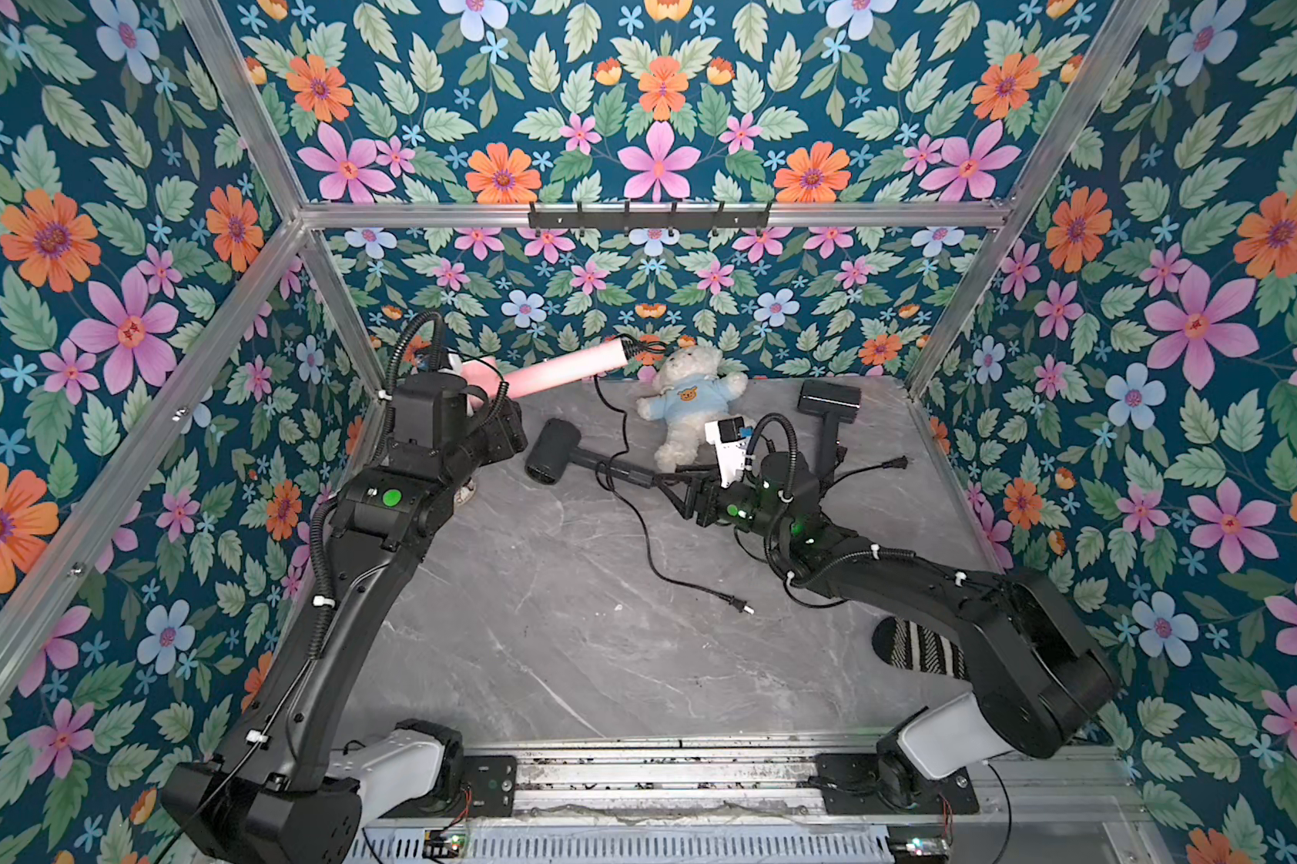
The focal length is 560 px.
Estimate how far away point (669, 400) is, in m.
1.106
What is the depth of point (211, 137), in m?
0.777
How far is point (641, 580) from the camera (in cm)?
94.3
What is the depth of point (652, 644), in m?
0.879
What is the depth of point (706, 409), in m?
1.080
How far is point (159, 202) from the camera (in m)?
0.693
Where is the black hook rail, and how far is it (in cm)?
(626, 219), 94.2 cm
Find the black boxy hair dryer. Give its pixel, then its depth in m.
(836, 402), 1.122 m
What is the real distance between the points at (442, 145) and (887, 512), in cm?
97.6
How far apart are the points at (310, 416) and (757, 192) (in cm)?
88.3
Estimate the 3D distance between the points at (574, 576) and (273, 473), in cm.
52.5
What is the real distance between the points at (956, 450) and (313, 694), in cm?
117.1
